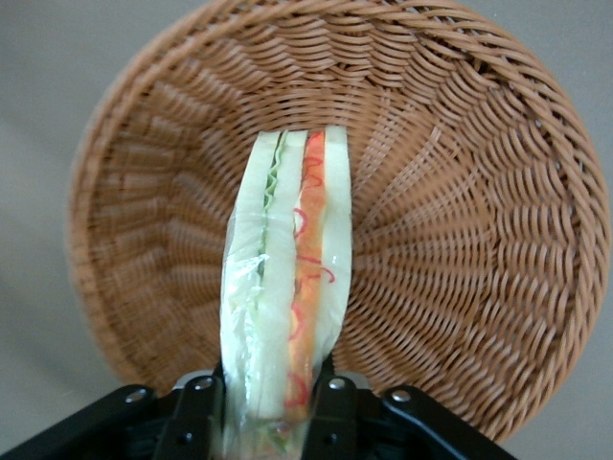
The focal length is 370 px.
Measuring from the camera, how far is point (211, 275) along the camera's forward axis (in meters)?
0.254

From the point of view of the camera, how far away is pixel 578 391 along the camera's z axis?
0.258 metres

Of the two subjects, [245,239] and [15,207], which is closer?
[245,239]

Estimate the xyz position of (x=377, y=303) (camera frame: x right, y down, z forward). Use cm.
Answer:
(4.6, 4.6, 24.9)

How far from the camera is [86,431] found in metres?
0.095

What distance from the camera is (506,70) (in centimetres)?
16.8

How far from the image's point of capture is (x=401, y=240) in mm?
236

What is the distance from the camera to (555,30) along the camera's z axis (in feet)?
0.682

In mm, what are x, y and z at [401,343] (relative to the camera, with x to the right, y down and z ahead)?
(64, 75, 255)

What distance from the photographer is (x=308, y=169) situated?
16.1cm

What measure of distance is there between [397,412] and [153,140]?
193 millimetres

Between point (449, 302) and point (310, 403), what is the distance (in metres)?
0.150

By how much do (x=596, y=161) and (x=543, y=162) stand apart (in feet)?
0.069

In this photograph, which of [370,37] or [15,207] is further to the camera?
[15,207]

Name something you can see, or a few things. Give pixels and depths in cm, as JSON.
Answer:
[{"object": "sandwich", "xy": [287, 287], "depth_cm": 13.4}, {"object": "basket", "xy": [460, 220], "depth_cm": 22.8}]

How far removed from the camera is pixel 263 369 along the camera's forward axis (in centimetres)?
12.4

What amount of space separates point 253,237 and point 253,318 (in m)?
0.031

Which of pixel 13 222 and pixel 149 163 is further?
pixel 13 222
